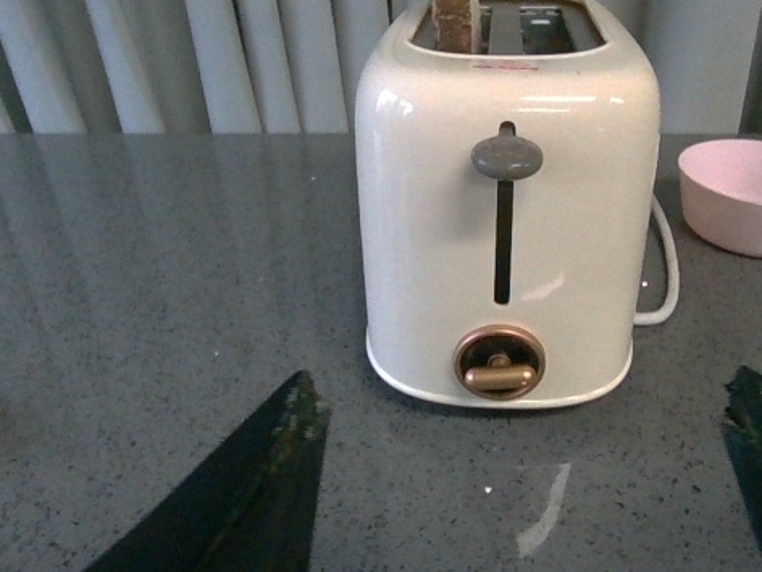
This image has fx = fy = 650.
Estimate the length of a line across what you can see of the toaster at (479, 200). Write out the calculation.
Physical size ≈ 11.4 cm
Edge pixels: (360, 200), (649, 200)
Size in the image = 649 - 360 = 289 px
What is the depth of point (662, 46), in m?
0.608
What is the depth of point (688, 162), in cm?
47.4
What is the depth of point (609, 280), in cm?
26.0
